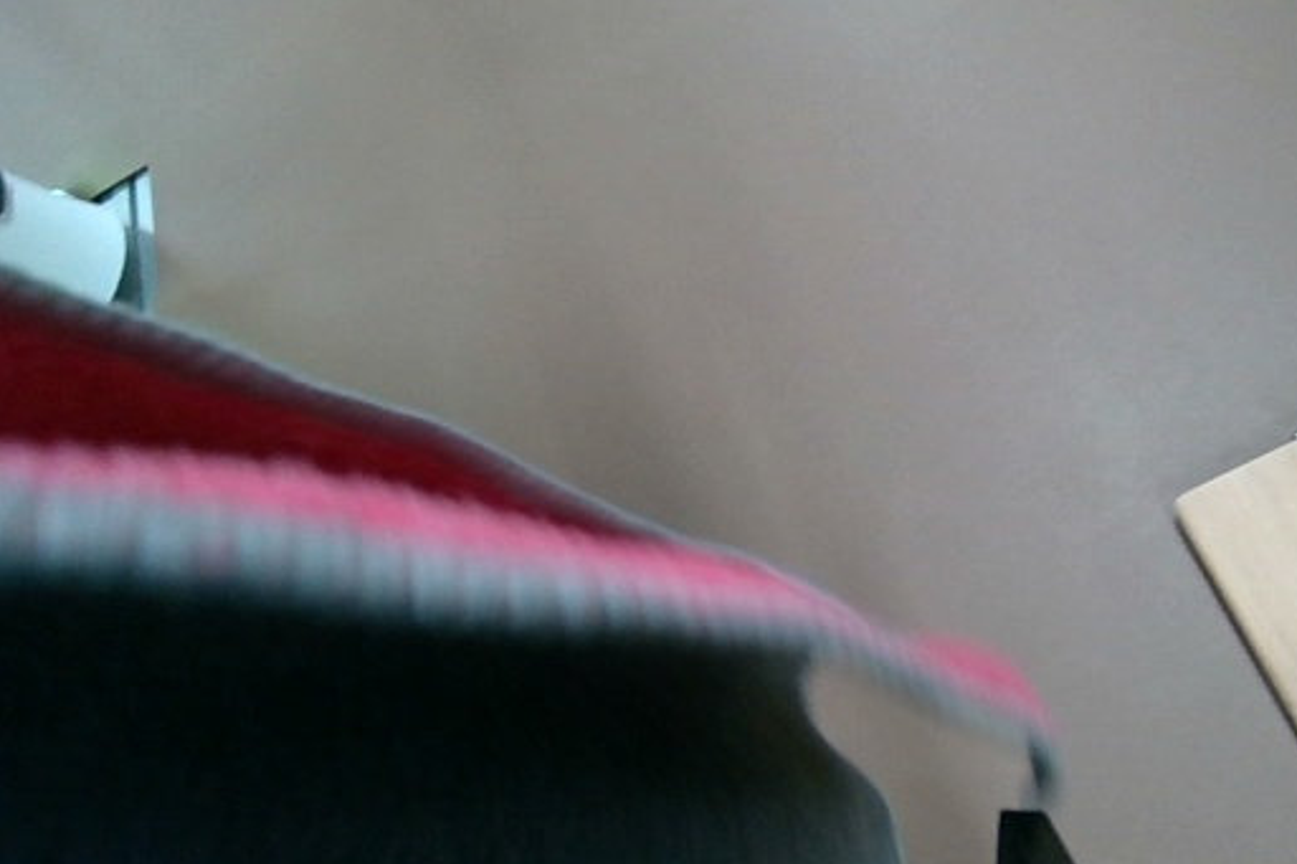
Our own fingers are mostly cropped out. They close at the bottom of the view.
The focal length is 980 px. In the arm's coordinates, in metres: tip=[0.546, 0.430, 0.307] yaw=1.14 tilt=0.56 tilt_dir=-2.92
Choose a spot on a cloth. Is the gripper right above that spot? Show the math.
Cloth: at (343, 705)
Where the gripper would land: (709, 824)
Gap right in the picture: about -0.032 m
Gap up in the picture: about 0.017 m
Picture right, in the arm's axes = (cos(yaw), sin(yaw)) = (cos(1.14), sin(1.14)) = (0.418, 0.909)
Picture up, in the arm's axes = (-sin(yaw), cos(yaw)) = (-0.909, 0.418)
Move = gap right * picture right + gap up * picture up = -0.032 * (0.418, 0.909) + 0.017 * (-0.909, 0.418) = (-0.029, -0.022) m
Target = tip + move = (0.546, 0.430) + (-0.029, -0.022) = (0.517, 0.408) m
Distance to move = sqrt((-0.029)^2 + (-0.022)^2) = 0.036 m
Lined up (within 0.02 m)? 0.036 >= 0.02, so no
